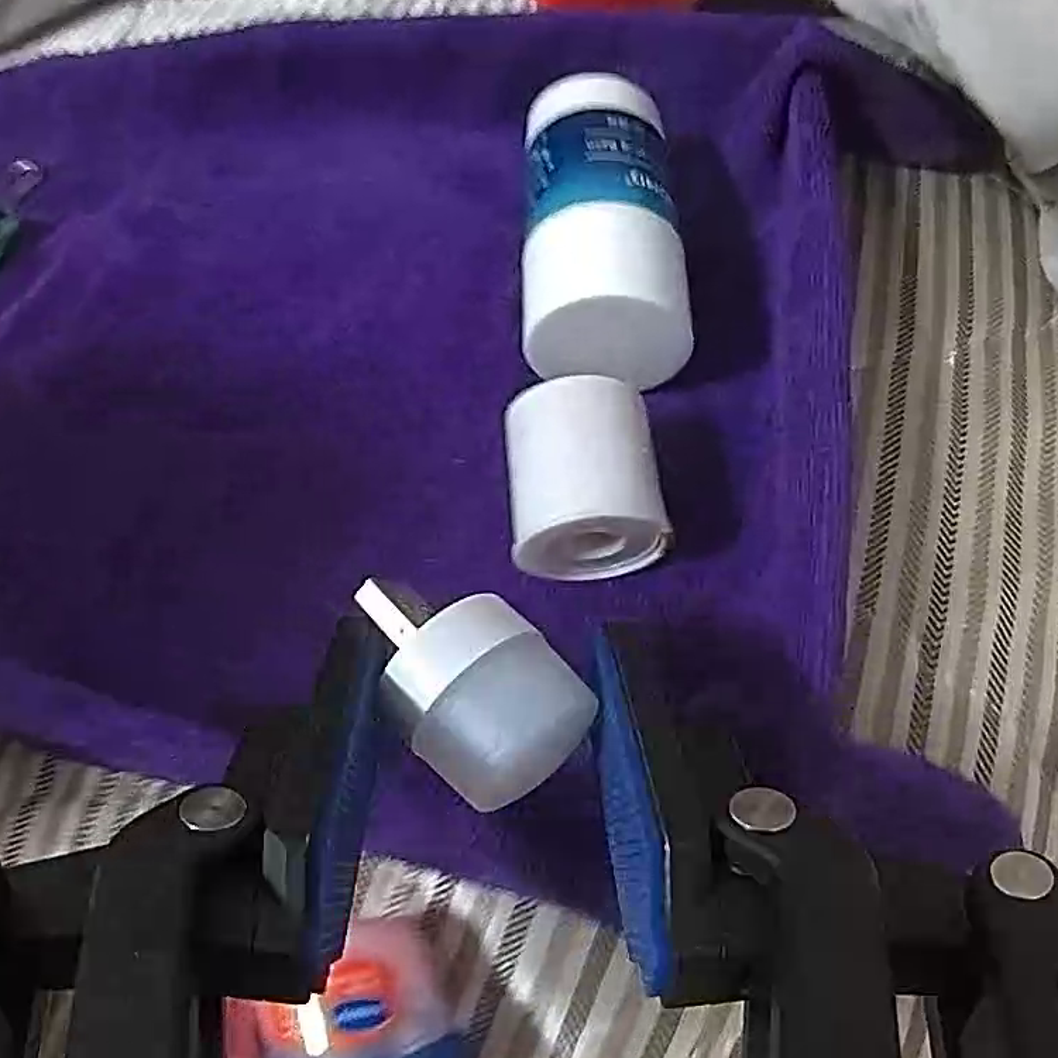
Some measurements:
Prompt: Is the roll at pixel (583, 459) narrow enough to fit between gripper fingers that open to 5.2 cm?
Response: yes

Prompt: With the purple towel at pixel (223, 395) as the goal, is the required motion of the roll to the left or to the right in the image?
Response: left

